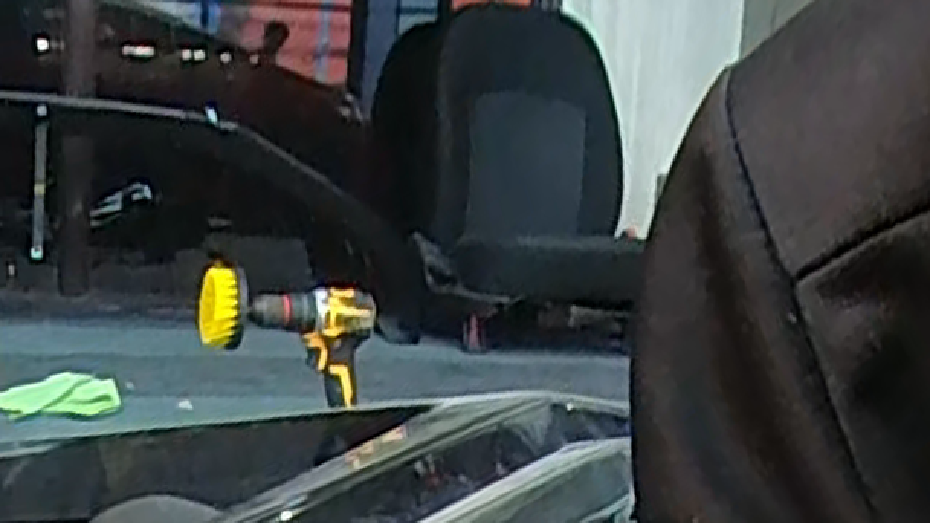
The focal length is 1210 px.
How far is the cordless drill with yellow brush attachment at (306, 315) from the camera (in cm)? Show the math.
Edges: (198, 289), (374, 330)
Real span ≈ 22.0 cm
Apparent span = √((374 − 198)² + (330 − 289)²) = 181 px
Distance from the camera = focal length × real span / apparent span = 1210 × 22.0 / 181 = 147.1 cm
